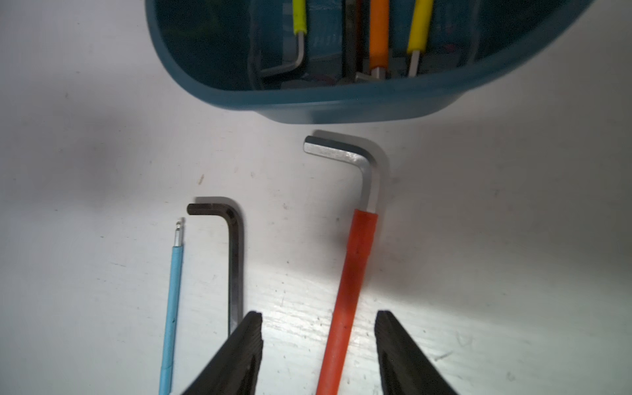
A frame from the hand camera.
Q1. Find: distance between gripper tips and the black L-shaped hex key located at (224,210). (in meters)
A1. The separation between the fingertips and the black L-shaped hex key located at (224,210) measures 0.094 meters.

